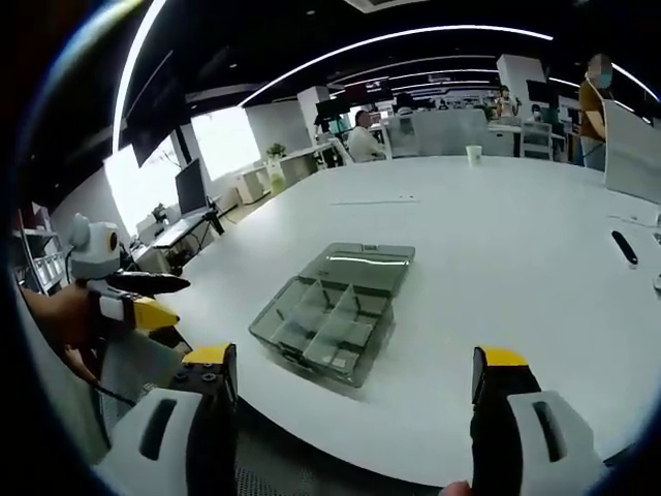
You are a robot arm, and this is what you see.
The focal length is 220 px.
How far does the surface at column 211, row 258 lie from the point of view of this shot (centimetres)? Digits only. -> 63.5
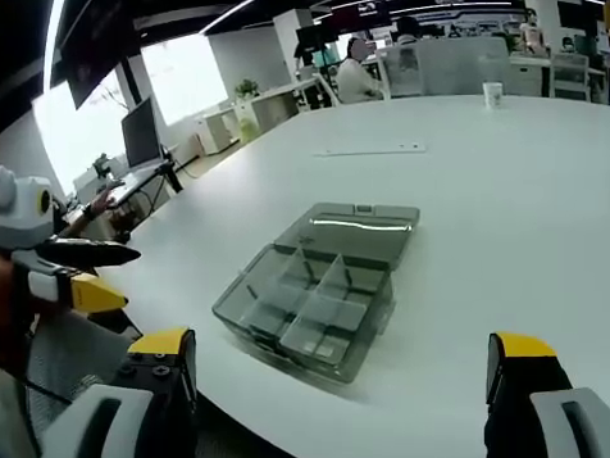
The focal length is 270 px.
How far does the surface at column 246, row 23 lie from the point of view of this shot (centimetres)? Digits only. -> 491.1
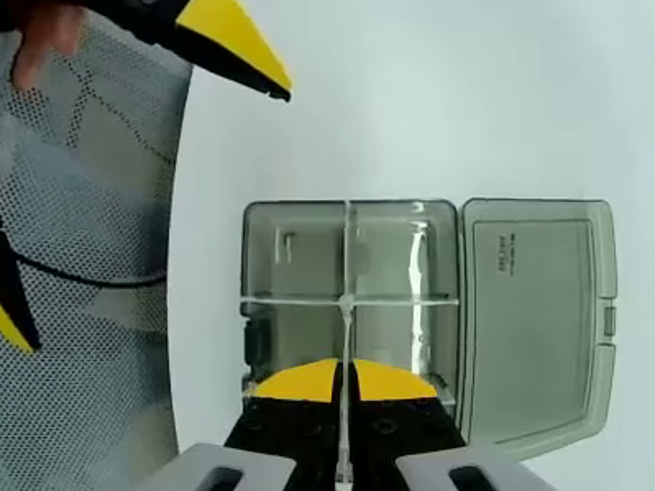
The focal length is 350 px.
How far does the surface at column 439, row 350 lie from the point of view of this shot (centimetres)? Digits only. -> 20.3
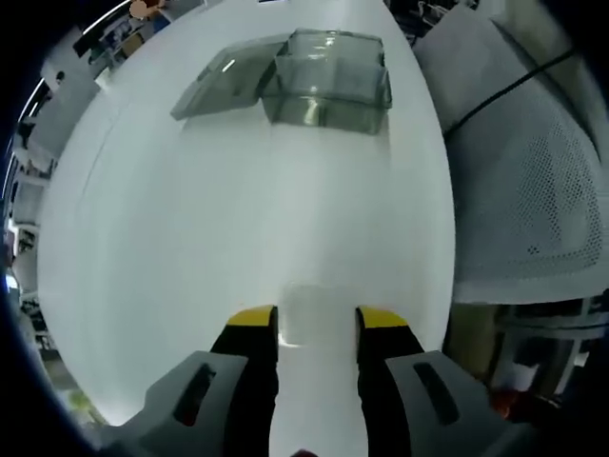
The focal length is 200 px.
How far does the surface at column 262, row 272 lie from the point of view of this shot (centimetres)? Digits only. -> 15.3
